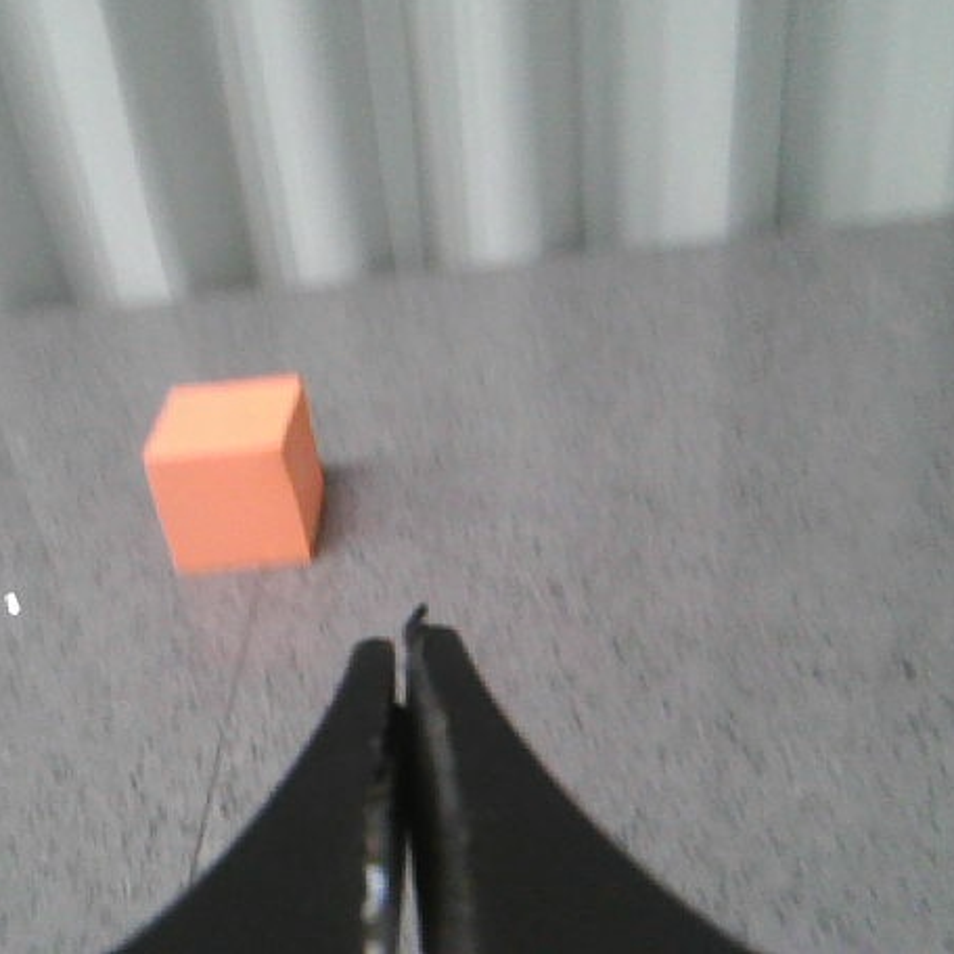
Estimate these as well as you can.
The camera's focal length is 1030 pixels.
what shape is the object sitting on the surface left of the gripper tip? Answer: a cube
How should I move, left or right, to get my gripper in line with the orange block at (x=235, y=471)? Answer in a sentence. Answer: For the orange block at (x=235, y=471), it's left.
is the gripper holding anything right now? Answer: no, nothing held
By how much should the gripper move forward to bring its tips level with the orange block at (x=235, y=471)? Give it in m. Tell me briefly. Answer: Around 0.292 m forward.
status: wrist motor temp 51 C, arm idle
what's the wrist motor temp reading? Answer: 51 C
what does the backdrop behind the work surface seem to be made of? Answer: It looks like pale corrugated sheet or hanging folds of material.
